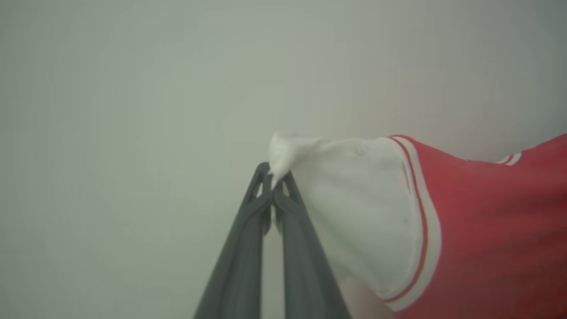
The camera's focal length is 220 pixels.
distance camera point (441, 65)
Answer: I'd estimate 273 mm.
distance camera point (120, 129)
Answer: I'd estimate 235 mm.
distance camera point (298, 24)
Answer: I'd estimate 241 mm.
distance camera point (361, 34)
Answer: I'd estimate 250 mm.
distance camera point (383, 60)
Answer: I'd estimate 259 mm.
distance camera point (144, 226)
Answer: I'd estimate 248 mm.
